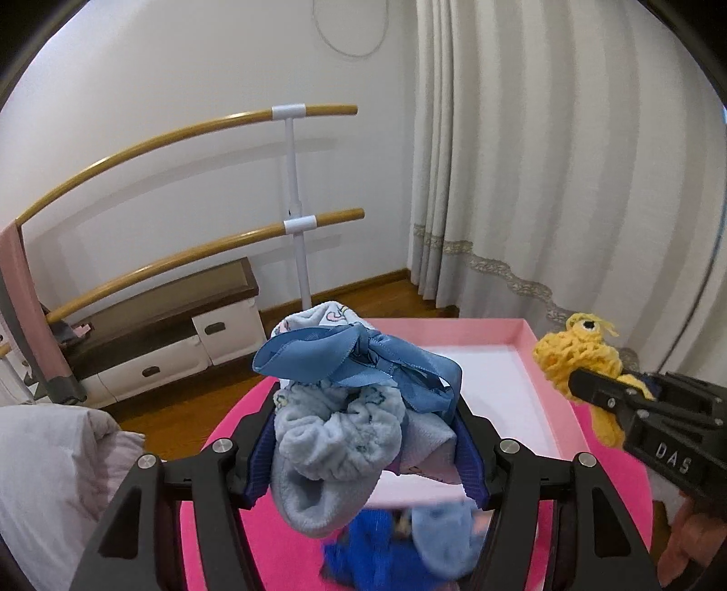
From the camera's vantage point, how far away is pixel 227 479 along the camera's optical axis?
0.06 m

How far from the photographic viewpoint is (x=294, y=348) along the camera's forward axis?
0.279 ft

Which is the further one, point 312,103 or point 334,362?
point 312,103

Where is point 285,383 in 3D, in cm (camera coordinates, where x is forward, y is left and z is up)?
(9.3, 2.5, -2.5)

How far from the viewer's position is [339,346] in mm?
87

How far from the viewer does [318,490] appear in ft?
0.25

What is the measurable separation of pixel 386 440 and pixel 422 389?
0.02 m

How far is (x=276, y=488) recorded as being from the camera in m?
0.08

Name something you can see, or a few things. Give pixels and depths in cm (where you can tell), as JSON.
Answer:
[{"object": "low cabinet", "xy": [173, 328]}, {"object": "blue satin ribbon", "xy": [359, 364], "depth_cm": 9.2}]

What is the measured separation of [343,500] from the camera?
72mm

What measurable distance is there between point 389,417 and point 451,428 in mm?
27

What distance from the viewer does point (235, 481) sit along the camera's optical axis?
6.3cm

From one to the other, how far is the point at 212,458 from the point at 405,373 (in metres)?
0.07

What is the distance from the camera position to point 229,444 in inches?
2.83

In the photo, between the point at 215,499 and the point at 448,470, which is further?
the point at 448,470

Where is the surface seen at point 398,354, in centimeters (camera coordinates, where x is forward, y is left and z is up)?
(9.5, -1.3, -1.4)

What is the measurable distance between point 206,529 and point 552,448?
424mm

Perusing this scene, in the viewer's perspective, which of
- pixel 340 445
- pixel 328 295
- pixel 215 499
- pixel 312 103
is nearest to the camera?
pixel 215 499
